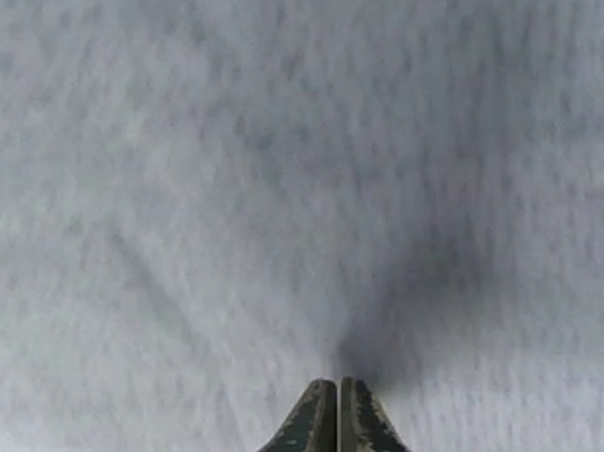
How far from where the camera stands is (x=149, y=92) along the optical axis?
0.358ft

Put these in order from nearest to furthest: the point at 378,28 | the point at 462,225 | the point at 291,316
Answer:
the point at 378,28 → the point at 462,225 → the point at 291,316

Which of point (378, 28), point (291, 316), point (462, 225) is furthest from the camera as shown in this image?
point (291, 316)

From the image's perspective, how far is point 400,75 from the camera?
100 mm

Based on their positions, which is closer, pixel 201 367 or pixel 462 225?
pixel 462 225

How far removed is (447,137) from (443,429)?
0.077 m

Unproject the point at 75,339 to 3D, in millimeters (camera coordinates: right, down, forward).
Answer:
(-45, 23, 156)

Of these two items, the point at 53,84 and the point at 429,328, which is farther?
the point at 429,328

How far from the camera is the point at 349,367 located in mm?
147

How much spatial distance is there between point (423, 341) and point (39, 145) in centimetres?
7.3

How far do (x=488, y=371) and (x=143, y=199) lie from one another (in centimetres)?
7.0

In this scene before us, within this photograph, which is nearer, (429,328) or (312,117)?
(312,117)

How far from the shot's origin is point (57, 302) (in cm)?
14.7

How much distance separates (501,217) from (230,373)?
0.223 ft

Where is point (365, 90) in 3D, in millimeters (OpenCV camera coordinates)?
(9, -18, 102)

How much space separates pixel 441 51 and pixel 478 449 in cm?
9.7

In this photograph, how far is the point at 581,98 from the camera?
9.8 cm

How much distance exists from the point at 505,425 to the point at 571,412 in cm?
1.4

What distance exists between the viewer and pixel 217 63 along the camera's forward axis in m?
0.104

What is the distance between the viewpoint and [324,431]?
0.370ft

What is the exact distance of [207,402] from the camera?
0.164 meters

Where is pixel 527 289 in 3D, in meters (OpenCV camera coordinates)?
(0.037, 0.010, 0.123)

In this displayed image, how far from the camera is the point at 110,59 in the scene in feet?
0.349
